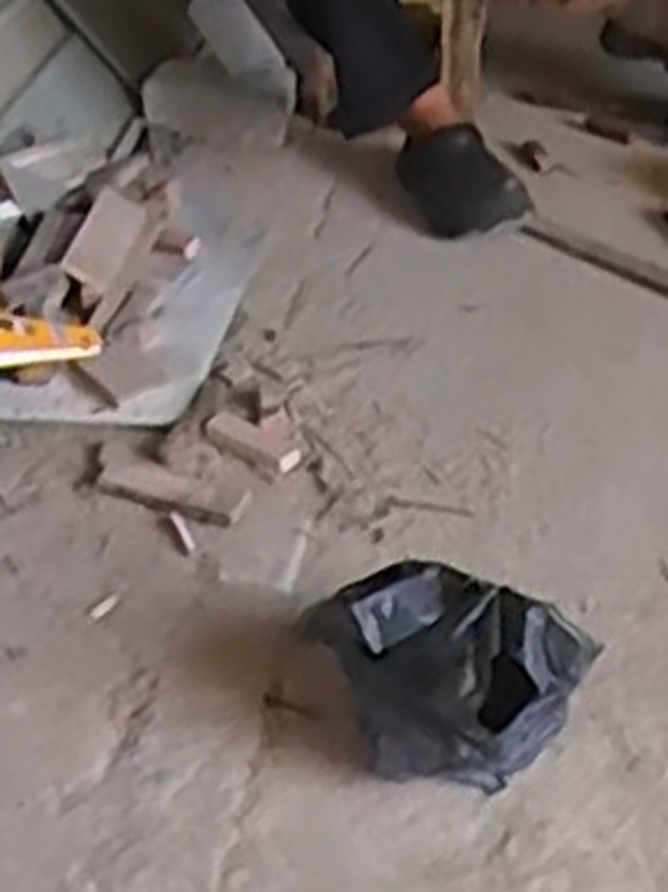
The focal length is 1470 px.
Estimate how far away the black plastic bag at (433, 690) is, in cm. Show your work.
Opposite edges: (307, 640), (595, 640)
Physical size ≈ 20.1 cm
Size in pixels = 595 - 307 = 288 px
Distance from the camera = focal length × physical size / size in pixels = 1470 × 20.1 / 288 = 102.6 cm
